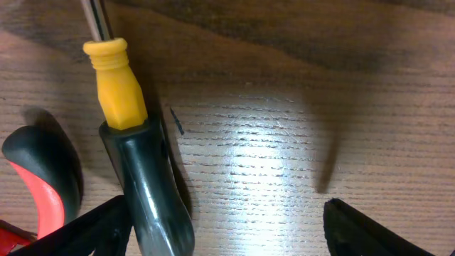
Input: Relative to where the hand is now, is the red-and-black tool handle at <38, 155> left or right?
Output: left
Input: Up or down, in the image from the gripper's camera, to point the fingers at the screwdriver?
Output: up
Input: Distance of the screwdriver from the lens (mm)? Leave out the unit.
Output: 68
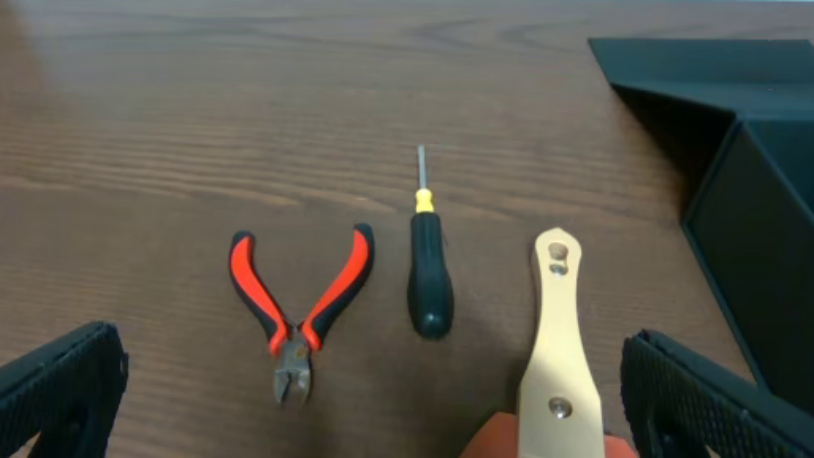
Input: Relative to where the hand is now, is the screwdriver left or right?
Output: right
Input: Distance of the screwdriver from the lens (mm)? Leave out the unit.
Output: 265
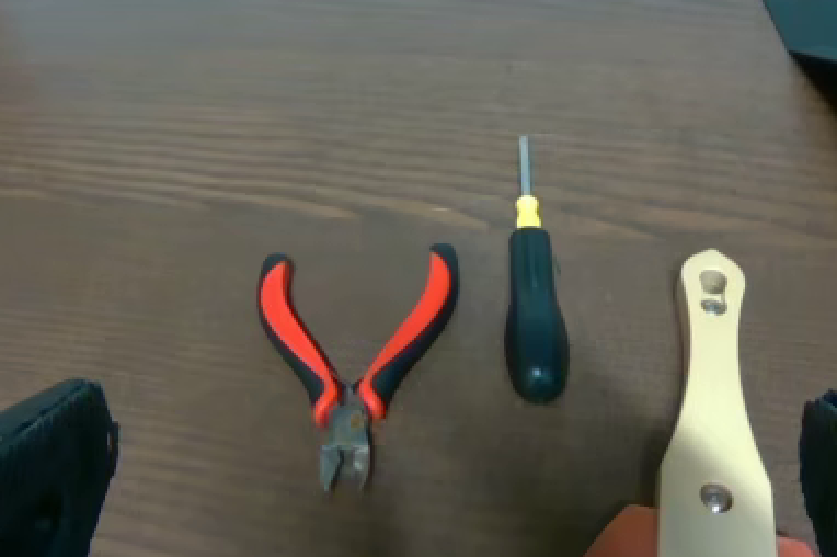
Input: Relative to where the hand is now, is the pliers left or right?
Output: left
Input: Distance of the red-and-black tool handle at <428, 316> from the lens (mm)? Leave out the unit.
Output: 283
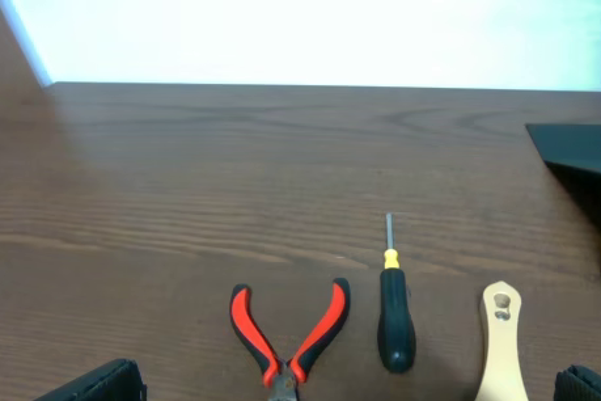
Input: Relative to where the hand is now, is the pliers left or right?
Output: left
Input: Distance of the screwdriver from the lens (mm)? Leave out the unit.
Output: 265
